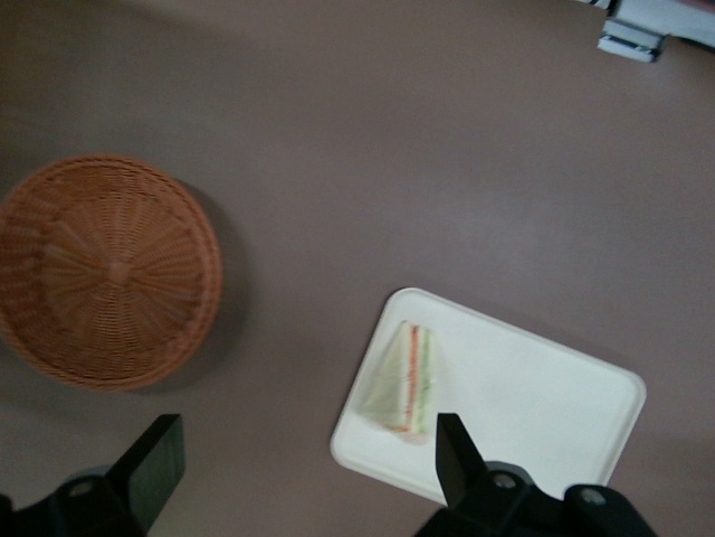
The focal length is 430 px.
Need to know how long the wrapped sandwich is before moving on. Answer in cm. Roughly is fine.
15 cm
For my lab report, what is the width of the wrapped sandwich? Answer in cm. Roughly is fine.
8 cm
